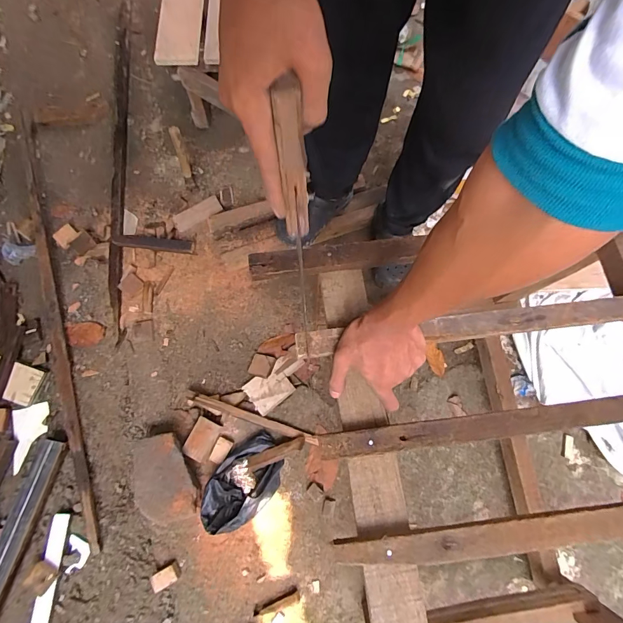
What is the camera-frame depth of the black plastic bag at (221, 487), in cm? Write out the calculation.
Edges: (277, 441), (202, 525)
Real size parallel to the image plane ≈ 27.5 cm
Size in pixels = √((277 − 202)² + (525 − 441)²) = 113 px
Focal length ≈ 360 px
Distance = focal length × real size ÷ size in pixels = 360 × 27.5 ÷ 113 = 87.6 cm
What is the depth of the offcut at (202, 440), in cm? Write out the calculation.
Edges: (212, 421), (192, 460)
Real size parallel to the image plane ≈ 10.9 cm
Size in pixels = √((212 − 192)² + (460 − 421)²) = 44 px
Distance = focal length × real size ÷ size in pixels = 360 × 10.9 ÷ 44 = 89.2 cm
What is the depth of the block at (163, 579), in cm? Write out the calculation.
Edges: (151, 586), (179, 568)
Real size parallel to the image plane ≈ 7.9 cm
Size in pixels = √((179 − 151)² + (586 − 568)²) = 33 px
Distance = focal length × real size ÷ size in pixels = 360 × 7.9 ÷ 33 = 86.2 cm
